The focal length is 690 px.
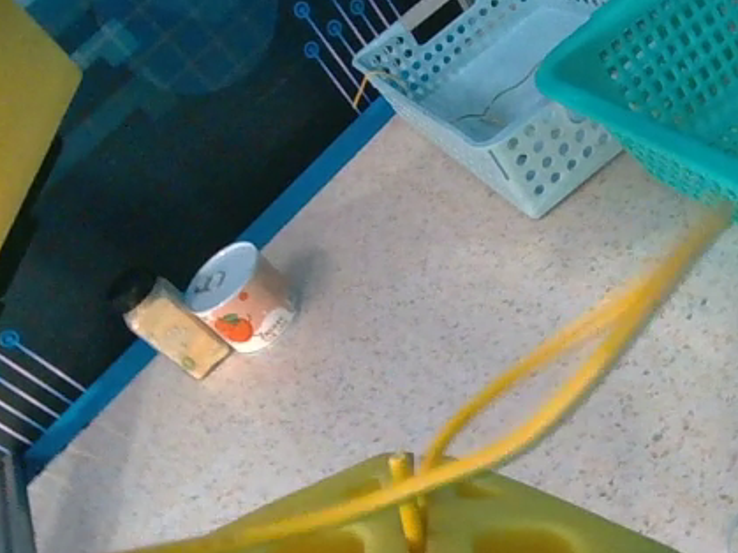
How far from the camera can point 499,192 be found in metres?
0.52

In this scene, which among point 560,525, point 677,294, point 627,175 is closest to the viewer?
point 560,525

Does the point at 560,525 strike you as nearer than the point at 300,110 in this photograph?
Yes

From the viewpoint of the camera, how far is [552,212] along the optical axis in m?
0.49

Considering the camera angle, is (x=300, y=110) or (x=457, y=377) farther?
(x=300, y=110)

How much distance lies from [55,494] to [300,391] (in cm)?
26.9

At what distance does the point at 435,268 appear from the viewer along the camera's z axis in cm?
52.6

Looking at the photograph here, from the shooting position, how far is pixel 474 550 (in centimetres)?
7.0

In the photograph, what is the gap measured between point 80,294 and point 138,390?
12.6 cm

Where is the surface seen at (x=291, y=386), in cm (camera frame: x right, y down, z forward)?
(-5.8, 8.3, 53.5)

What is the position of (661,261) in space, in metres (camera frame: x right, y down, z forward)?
(0.175, -0.009, 0.403)

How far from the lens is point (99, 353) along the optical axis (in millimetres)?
747

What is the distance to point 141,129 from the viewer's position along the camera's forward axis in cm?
69.4

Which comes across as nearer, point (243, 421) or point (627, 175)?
point (627, 175)

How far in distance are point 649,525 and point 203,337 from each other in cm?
38.8

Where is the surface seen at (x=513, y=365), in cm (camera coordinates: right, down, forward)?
(8.9, 5.4, 42.2)

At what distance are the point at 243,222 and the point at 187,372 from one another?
0.23 meters

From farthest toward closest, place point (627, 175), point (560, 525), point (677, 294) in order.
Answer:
1. point (627, 175)
2. point (677, 294)
3. point (560, 525)

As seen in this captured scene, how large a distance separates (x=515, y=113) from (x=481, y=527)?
1.815 ft

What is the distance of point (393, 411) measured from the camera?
0.46m

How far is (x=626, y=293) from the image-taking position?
40.4 cm

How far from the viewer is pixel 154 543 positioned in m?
0.51

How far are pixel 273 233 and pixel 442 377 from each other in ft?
1.09
